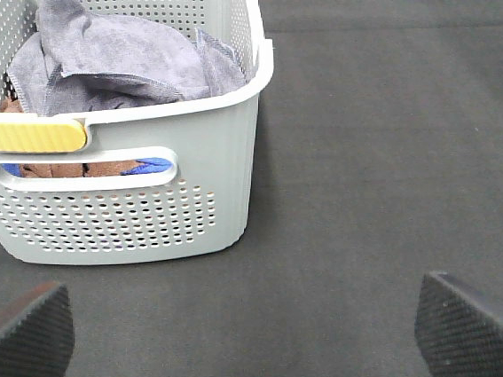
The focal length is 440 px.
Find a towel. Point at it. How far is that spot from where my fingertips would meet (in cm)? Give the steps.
Where the fingertips would meet: at (242, 308), depth ≈ 12.1 cm
Towel: at (112, 58), depth ≈ 51.2 cm
Ahead = object depth - fingertip depth = 51.2 - 12.1 = 39.1 cm
Right of the fingertips ≈ -15.1 cm
Down from the fingertips ≈ -18.9 cm
Distance = sqrt(ahead^2 + right^2 + down^2) = sqrt(39.1^2 + (-15.1)^2 + (-18.9)^2) = 46.0 cm
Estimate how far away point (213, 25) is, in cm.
58.8
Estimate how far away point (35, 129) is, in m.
0.257
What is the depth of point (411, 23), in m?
0.708
